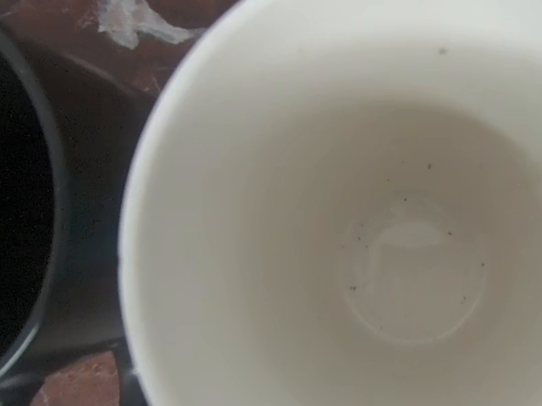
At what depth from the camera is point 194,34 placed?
0.20 metres

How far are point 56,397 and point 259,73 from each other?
0.603 feet

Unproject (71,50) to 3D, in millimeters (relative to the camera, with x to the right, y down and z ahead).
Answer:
(-75, -57, 220)

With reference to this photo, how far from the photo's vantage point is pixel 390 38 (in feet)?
0.25

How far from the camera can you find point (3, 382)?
0.10m

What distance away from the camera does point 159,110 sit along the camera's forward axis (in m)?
0.07

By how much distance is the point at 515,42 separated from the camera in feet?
0.22

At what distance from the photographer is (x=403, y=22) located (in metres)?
0.07

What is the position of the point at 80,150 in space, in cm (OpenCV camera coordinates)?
(-3.5, -0.9, 10.5)

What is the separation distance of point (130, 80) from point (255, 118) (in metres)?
0.14

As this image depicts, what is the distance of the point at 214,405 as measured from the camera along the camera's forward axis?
0.233 feet

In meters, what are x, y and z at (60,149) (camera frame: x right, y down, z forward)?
(-0.037, -0.009, 0.101)

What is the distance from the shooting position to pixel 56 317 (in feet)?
0.34

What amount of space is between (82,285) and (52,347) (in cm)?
1.4

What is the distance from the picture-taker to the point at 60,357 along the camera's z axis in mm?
117
